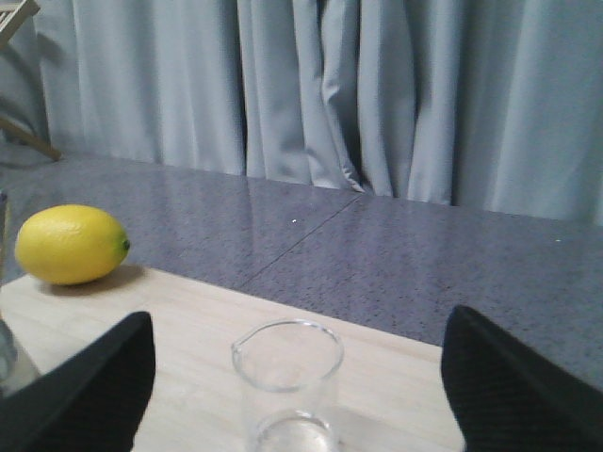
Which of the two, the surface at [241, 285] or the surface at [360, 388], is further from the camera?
the surface at [241, 285]

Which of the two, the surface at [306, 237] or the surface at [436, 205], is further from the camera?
the surface at [436, 205]

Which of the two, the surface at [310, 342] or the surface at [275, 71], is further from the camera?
the surface at [275, 71]

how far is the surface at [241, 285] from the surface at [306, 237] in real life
~12.0 cm

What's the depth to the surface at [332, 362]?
~20.5 cm

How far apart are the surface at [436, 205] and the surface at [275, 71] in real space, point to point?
~29.0 cm

